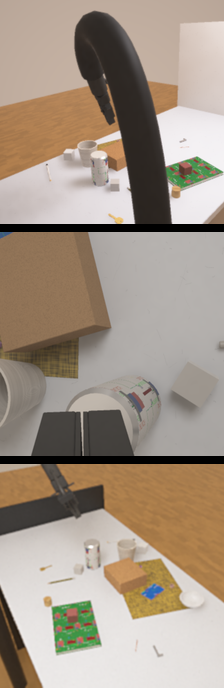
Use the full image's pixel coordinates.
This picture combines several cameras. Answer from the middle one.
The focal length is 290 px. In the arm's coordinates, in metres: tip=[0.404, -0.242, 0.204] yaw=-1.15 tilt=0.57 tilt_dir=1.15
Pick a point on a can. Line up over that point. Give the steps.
Can: at (125, 398)
Where the gripper would land: (174, 372)
Error right in the image ≈ -0.026 m
Error up in the image ≈ -0.011 m
Image right, in the arm's axes = (cos(yaw), sin(yaw)) = (cos(-1.15), sin(-1.15)) = (0.408, -0.913)
Image up, in the arm's axes = (-sin(yaw), cos(yaw)) = (0.913, 0.408)
Move = error right * image right + error up * image up = -0.026 * (0.408, -0.913) + (-0.011) * (0.913, 0.408) = (-0.021, 0.019) m
New position = tip + move = (0.404, -0.242) + (-0.021, 0.019) = (0.383, -0.223) m
Length of the move = sqrt((-0.021)^2 + 0.019^2) = 0.028 m
Lined up already (within 0.02 m)? 0.028 >= 0.02, so no
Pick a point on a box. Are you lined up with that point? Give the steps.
Box: at (44, 289)
Where the gripper would land: (174, 372)
Error right in the image ≈ -0.131 m
Error up in the image ≈ 0.100 m
Image right, in the arm's axes = (cos(yaw), sin(yaw)) = (cos(-1.15), sin(-1.15)) = (0.408, -0.913)
Image up, in the arm's axes = (-sin(yaw), cos(yaw)) = (0.913, 0.408)
Move = error right * image right + error up * image up = -0.131 * (0.408, -0.913) + 0.100 * (0.913, 0.408) = (0.038, 0.160) m
New position = tip + move = (0.404, -0.242) + (0.038, 0.160) = (0.442, -0.082) m
Length of the move = sqrt(0.038^2 + 0.160^2) = 0.164 m
Lined up (within 0.02 m)? 0.164 >= 0.02, so no
